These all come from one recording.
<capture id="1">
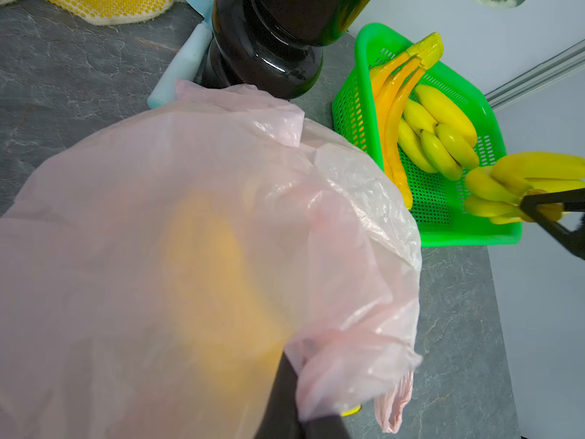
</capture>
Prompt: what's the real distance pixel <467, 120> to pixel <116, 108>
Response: ~0.476 meters

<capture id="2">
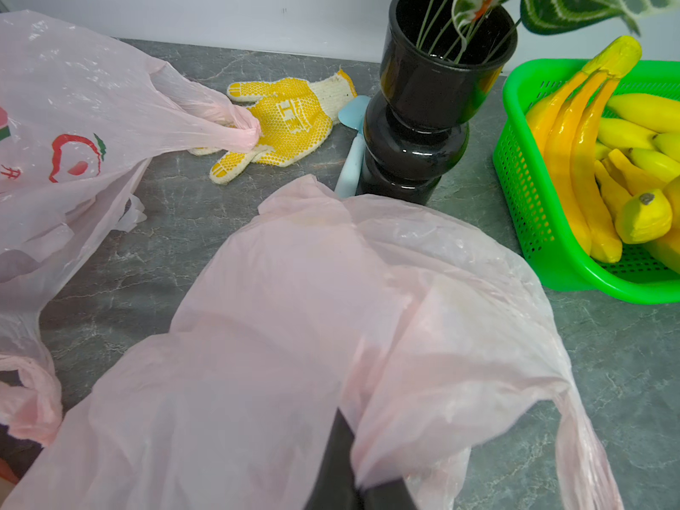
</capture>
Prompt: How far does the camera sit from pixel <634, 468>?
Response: ~0.261 meters

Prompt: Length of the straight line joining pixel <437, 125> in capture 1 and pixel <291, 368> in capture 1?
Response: ~0.430 meters

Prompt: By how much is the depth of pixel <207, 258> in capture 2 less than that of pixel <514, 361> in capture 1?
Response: 0.221 meters

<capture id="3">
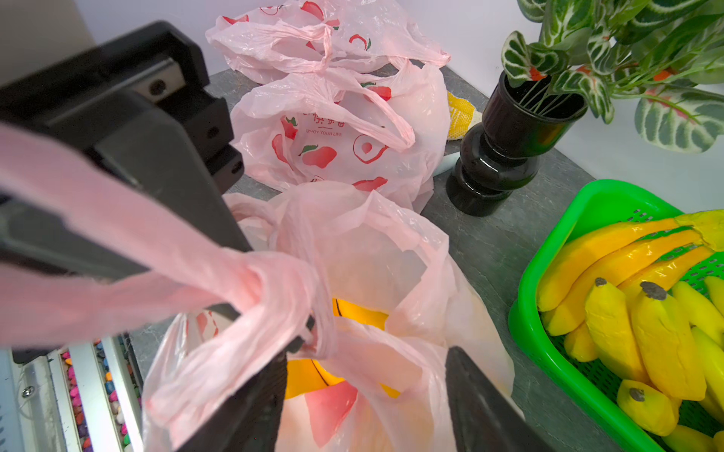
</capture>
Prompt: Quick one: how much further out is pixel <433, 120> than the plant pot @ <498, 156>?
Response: ~0.101 meters

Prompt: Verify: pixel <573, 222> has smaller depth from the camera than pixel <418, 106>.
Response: yes

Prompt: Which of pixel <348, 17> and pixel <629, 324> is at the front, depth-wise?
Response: pixel <629, 324>

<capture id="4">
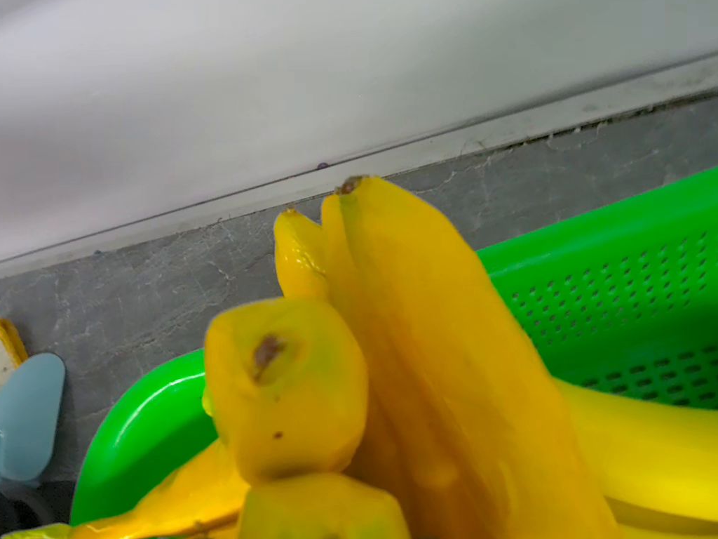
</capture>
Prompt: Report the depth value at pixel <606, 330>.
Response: ~0.237 meters

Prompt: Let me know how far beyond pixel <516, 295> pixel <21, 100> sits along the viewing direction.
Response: ~0.067 meters

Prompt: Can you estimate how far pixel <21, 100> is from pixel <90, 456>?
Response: ~0.203 meters

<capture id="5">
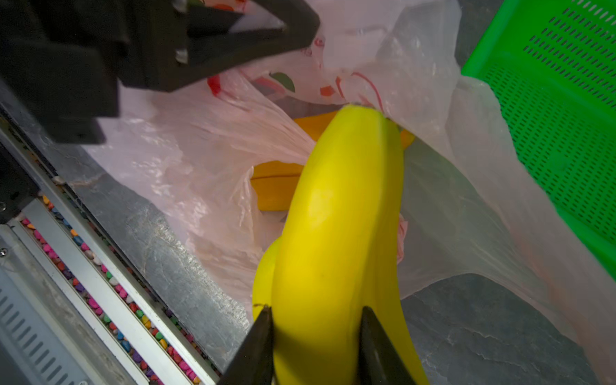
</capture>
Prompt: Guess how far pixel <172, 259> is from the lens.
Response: ~0.285 meters

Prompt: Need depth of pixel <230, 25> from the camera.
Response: ~0.106 meters

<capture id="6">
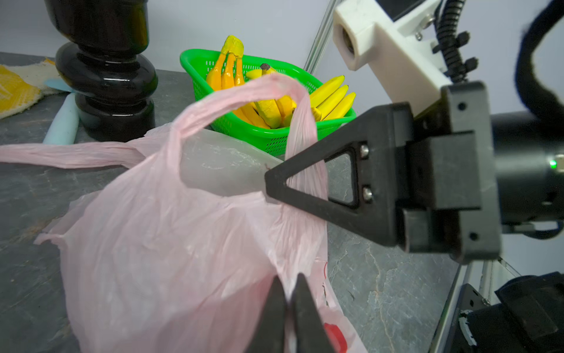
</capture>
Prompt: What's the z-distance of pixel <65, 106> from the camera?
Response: ~0.274 meters

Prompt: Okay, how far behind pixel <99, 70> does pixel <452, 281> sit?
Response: ~0.150 meters

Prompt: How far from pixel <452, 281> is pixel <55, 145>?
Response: ~0.659 meters

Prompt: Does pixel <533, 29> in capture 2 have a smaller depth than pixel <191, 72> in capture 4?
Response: yes

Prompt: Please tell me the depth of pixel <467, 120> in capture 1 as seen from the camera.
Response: ~0.393 meters

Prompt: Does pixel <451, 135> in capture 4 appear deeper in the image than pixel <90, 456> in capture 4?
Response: yes

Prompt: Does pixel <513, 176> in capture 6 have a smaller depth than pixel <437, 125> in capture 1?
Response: yes

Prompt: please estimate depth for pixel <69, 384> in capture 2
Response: ~0.262 meters

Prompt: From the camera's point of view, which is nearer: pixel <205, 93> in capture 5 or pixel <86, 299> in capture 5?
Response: pixel <205, 93> in capture 5

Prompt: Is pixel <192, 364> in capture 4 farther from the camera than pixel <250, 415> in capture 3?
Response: yes

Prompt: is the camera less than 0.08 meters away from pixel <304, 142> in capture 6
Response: no

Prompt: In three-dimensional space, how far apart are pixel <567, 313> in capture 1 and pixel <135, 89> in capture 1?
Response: ~0.788 meters

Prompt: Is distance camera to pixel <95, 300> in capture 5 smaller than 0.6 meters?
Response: yes

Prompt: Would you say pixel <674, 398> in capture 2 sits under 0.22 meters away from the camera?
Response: no

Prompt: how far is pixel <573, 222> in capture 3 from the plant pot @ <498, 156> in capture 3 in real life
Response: ~0.112 meters

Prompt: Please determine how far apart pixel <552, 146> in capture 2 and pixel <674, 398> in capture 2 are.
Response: ~0.285 meters

